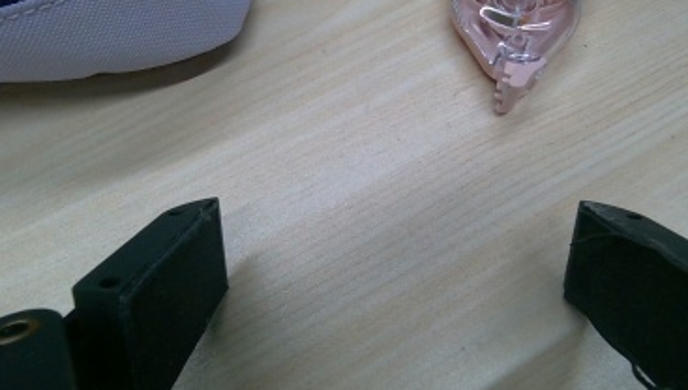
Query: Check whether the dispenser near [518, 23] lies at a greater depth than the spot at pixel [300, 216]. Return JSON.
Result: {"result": true}
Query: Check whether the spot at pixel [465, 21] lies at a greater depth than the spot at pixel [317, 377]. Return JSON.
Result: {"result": true}
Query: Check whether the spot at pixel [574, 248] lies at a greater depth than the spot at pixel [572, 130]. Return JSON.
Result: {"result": false}
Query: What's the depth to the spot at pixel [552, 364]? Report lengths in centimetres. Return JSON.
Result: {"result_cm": 8.9}
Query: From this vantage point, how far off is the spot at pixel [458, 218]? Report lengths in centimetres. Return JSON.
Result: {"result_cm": 10.7}
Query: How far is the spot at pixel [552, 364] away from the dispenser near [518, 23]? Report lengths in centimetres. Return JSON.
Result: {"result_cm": 10.5}
